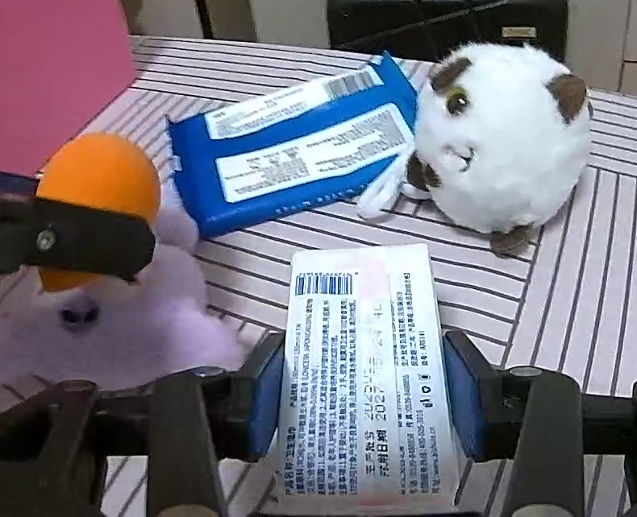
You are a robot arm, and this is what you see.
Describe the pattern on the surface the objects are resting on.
Dark stripes on a light background
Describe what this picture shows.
A gripper holds a white packet with printed text above a striped surface, with a blue packet, a white-and-brown plush toy, a pale purple plush toy and an orange round object nearby.
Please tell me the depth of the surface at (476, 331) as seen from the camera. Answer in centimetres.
Roughly 20.6 cm.
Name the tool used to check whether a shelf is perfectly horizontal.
A spirit level is used to check whether a shelf is horizontal.
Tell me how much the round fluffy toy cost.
I can't tell the toy's price from a photo.
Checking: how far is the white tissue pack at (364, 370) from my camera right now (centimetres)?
I'd say 14.3 cm.
